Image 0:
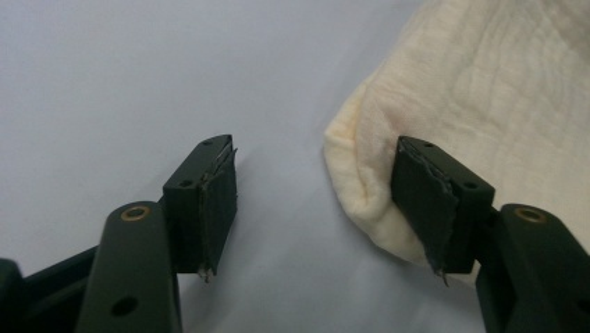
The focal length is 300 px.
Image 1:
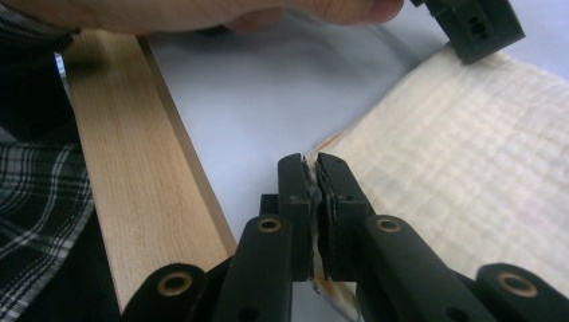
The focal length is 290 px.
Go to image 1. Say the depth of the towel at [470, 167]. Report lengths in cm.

Estimated at 10.0 cm.

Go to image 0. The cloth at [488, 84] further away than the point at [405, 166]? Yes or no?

yes

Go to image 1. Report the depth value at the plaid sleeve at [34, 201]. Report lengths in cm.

It's about 19.4 cm away.

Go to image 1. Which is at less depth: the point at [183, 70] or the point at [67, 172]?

The point at [183, 70] is closer.

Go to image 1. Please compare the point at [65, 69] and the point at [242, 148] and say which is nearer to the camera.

The point at [242, 148], by the look of it.

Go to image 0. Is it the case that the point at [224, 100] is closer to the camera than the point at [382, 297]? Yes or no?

no

